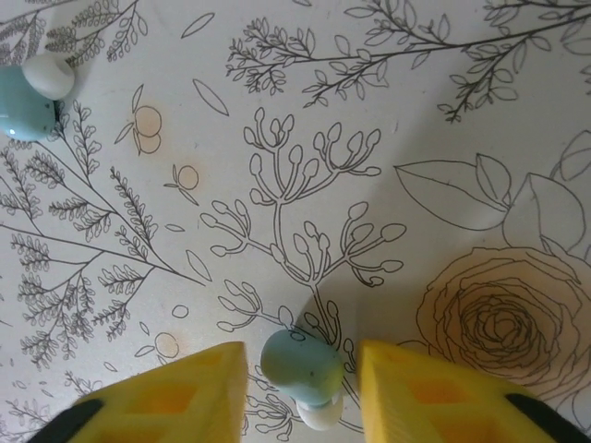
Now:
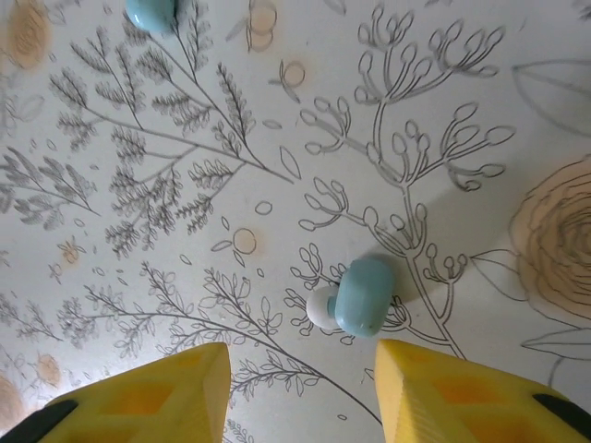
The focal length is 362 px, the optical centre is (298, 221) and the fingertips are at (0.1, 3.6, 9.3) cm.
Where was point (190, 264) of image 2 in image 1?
[116, 371]
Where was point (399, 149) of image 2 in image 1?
[301, 248]
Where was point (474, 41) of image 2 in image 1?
[355, 142]
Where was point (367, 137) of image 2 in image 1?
[270, 238]
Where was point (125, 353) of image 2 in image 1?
out of view
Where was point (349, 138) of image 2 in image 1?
[252, 240]
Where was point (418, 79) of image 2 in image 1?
[309, 180]
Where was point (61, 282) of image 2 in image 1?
out of view
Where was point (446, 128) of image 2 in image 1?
[342, 227]
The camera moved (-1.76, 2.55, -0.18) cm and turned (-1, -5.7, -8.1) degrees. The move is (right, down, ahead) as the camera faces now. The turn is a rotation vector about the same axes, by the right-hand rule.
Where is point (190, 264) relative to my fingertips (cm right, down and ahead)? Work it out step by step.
Same point in image 1: (116, 371)
Lens distortion: small
Without the rotation = (116, 371) rotated by (1, 5.7, 8.1) degrees = (142, 334)
Parallax in y = 334 - 264 = 70 px
Pixels from centre = 334 - 221 = 113 px
Depth = (focal length * move down - pixels from centre * move ahead) / parallax = (362 * 2.55 - 113 * (-0.18)) / 70 = (923.1 - (-20.34)) / 70 = 943.44 / 70 = 13.5 cm
Right of the camera = (x - centre x) * depth / focal length = (190 - 298) * 13.5 / 362 = -4.0 cm
Down from the camera = (y - centre y) * depth / focal length = (264 - 221) * 13.5 / 362 = 1.6 cm
From the fingertips = (right, down, depth) - fingertips = (-4.0, 1.6, 13.5) - (0.1, 3.6, 9.3) = (-4.1, -2.0, 4.2) cm
If I closed now, would that point be between the fingertips? no
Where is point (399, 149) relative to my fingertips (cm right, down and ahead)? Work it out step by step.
Same point in image 1: (301, 248)
Lens distortion: small
Without the rotation = (301, 248) rotated by (1, 5.7, 8.1) degrees = (334, 245)
Parallax in y = 245 - 149 = 96 px
Pixels from centre = 245 - 221 = 24 px
Depth = (focal length * move down - pixels from centre * move ahead) / parallax = (362 * 2.55 - 24 * (-0.18)) / 96 = (923.1 - (-4.32)) / 96 = 927.42 / 96 = 9.7 cm
Right of the camera = (x - centre x) * depth / focal length = (399 - 298) * 9.7 / 362 = 2.7 cm
Down from the camera = (y - centre y) * depth / focal length = (149 - 221) * 9.7 / 362 = -1.9 cm
From the fingertips = (right, down, depth) - fingertips = (2.7, -1.9, 9.7) - (0.1, 3.6, 9.3) = (2.6, -5.5, 0.4) cm
If I closed now, would that point be between the fingertips? no
